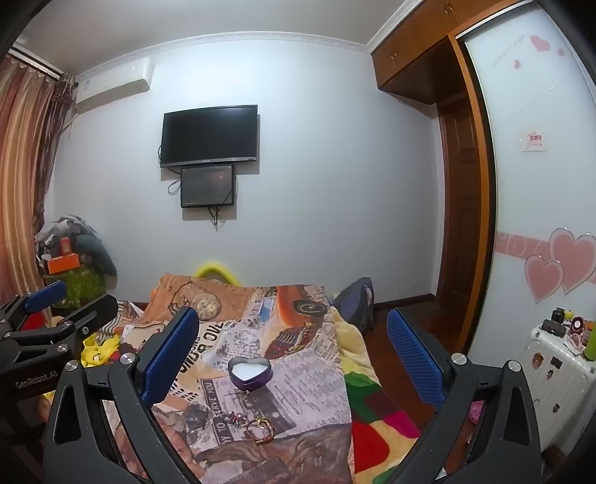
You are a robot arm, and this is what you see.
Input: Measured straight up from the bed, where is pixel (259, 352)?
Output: Its height is 0.0 cm.
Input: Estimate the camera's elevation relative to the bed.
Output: The camera is at 33.7 cm.
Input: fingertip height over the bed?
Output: I'd estimate 28.9 cm.
